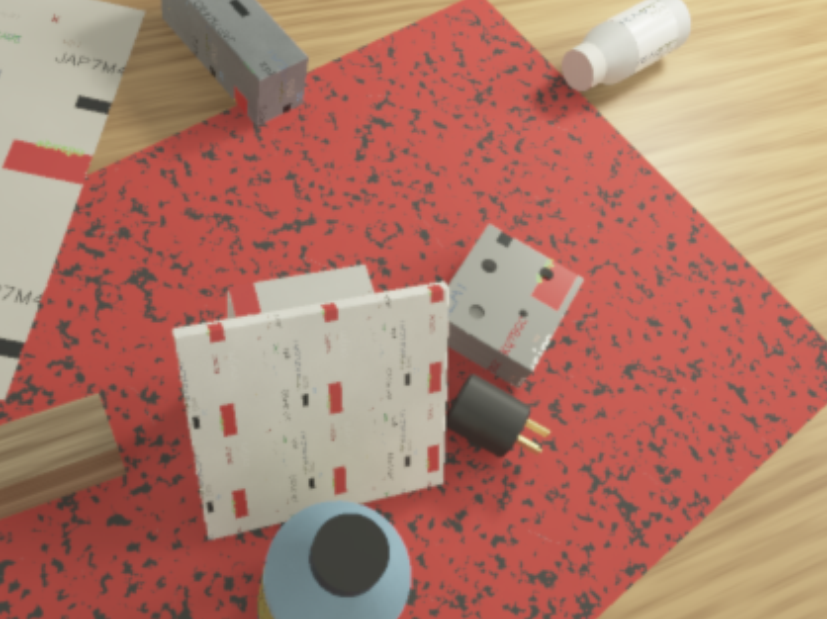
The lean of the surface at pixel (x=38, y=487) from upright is 0 degrees.
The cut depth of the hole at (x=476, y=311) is 0.3 centimetres.
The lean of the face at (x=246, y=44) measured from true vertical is 89 degrees.
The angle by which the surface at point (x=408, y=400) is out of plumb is 33 degrees.
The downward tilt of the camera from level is 59 degrees.
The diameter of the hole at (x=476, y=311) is 1.0 centimetres.
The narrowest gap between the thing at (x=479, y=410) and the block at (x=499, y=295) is 1.9 centimetres.
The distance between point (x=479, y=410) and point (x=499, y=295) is 8.0 centimetres.
